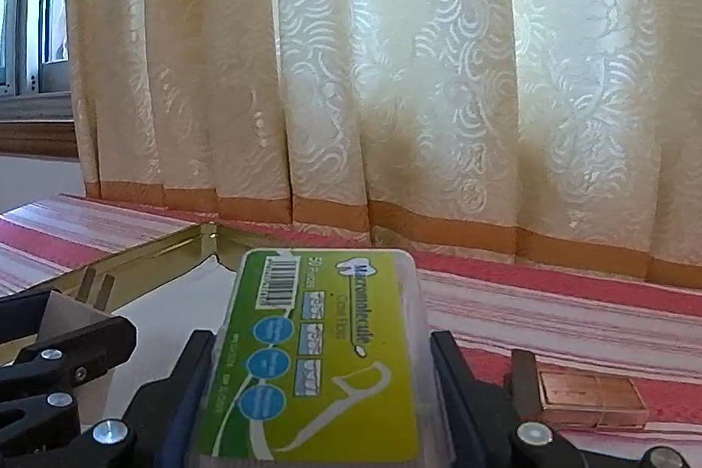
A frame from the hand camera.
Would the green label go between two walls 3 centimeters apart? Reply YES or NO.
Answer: NO
